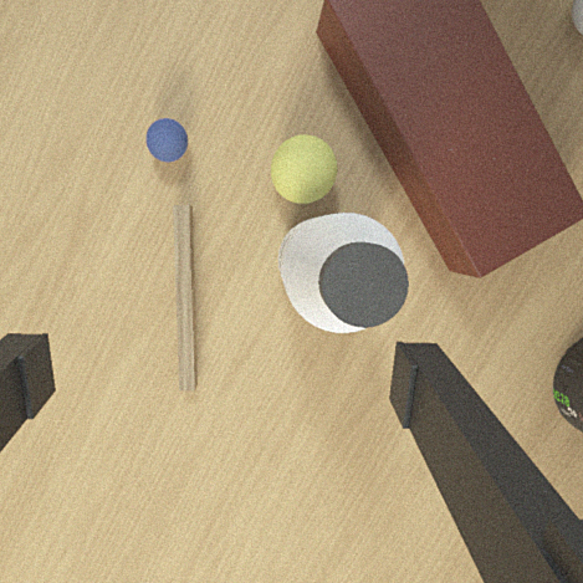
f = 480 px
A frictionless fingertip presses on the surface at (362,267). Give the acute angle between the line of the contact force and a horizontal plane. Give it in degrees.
90
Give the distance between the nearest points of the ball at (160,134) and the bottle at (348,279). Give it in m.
0.081
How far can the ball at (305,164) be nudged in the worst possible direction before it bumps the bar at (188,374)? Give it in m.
0.054
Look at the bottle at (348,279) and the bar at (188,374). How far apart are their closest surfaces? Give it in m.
0.055
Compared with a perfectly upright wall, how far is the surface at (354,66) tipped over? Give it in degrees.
0
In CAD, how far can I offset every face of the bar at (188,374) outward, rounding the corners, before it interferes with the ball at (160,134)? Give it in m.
0.027
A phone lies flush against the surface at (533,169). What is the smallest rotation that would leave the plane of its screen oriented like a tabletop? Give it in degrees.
0
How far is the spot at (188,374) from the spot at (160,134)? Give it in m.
0.150
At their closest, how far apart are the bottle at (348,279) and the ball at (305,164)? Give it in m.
0.010
